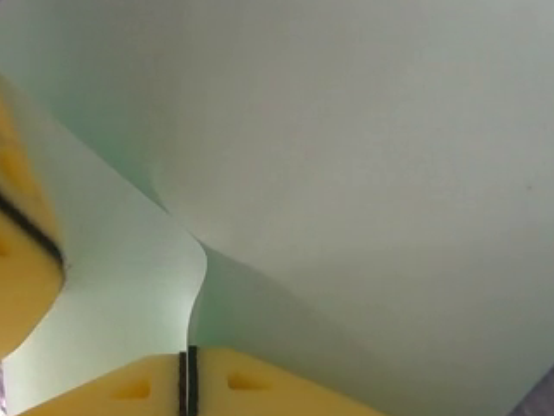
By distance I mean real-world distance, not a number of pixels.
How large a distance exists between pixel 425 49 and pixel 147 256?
50 mm

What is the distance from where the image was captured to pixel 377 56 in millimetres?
86

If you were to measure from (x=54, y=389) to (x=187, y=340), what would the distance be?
28 mm

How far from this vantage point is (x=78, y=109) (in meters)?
0.107

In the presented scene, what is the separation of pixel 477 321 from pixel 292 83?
0.122 ft

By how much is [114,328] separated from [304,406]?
39 millimetres

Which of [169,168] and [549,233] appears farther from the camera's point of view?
[169,168]

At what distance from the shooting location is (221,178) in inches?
3.81

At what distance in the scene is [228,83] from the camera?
0.313 feet

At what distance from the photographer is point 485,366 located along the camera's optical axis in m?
0.084

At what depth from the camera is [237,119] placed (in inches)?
3.75

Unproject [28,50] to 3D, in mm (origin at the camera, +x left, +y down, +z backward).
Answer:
(43, -27, -111)

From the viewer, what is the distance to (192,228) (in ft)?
0.325

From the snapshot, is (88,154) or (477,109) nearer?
(477,109)

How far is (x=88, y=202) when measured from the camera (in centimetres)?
10.6

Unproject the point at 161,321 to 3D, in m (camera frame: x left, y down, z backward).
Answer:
(0.017, 0.017, -0.102)

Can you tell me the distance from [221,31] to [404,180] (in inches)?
1.31

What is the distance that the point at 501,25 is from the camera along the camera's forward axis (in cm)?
8.0

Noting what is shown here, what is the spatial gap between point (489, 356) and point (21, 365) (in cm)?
7.5

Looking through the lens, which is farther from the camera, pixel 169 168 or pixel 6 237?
pixel 169 168

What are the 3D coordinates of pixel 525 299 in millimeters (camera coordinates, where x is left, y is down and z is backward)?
(-27, 10, -81)
